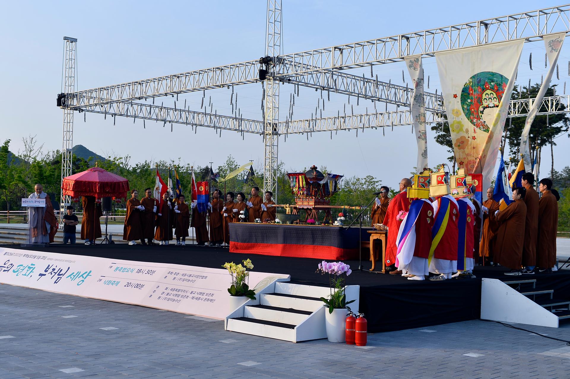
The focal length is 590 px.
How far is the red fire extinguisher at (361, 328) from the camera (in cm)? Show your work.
Edge pixels: (361, 313), (361, 346)
Actual span ≈ 34.2 cm
Span in pixels = 346 - 313 = 33 px
Distance from the camera = focal length × actual span / span in pixels = 590 × 34.2 / 33 = 611.5 cm
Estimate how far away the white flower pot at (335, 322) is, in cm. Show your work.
Edge pixels: (336, 308), (336, 342)
Actual span ≈ 37.1 cm
Span in pixels = 342 - 308 = 34 px
Distance from the camera = focal length × actual span / span in pixels = 590 × 37.1 / 34 = 643.8 cm
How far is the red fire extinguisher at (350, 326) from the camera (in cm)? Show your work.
Edge pixels: (351, 311), (350, 344)
Actual span ≈ 35.1 cm
Span in pixels = √((351 - 350)² + (344 - 311)²) = 33 px
Distance from the camera = focal length × actual span / span in pixels = 590 × 35.1 / 33 = 627.5 cm
